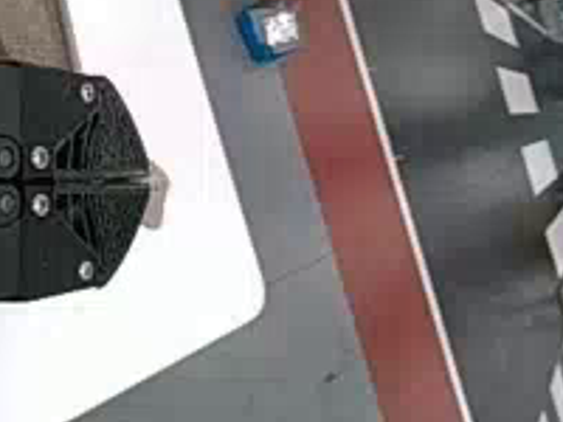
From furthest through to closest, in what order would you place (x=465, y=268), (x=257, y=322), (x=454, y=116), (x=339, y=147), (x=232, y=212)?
1. (x=454, y=116)
2. (x=465, y=268)
3. (x=339, y=147)
4. (x=257, y=322)
5. (x=232, y=212)

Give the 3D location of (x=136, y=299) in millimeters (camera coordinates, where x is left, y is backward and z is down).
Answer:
(132, -593, 82)

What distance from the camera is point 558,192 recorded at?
7.489 meters

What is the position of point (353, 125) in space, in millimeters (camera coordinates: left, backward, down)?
(-374, -3098, -442)

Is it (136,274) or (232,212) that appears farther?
(232,212)

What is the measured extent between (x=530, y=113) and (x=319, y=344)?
608.5 cm

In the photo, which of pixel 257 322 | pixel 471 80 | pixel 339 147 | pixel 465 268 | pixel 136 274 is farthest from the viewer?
pixel 471 80

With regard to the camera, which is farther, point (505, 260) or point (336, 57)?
point (505, 260)

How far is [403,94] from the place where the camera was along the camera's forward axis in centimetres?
384.0

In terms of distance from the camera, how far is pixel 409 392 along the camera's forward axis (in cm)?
288.2

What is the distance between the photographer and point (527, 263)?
17.338 feet

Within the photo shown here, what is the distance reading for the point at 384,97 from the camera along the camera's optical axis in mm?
3554

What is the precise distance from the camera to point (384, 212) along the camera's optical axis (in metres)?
3.134

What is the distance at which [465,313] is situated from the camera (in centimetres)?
374.3

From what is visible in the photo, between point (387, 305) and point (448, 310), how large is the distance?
2.600 feet

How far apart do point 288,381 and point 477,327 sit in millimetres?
2121

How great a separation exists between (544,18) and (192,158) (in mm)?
11796

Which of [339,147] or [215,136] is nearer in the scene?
[215,136]

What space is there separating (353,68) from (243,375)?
6.265 ft

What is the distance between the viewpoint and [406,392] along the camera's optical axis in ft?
9.341

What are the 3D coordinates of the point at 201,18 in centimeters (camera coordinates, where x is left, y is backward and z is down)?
(27.9, -217.9, -68.6)

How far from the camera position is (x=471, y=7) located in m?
6.148

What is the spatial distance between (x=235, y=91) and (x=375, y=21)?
1.883 meters
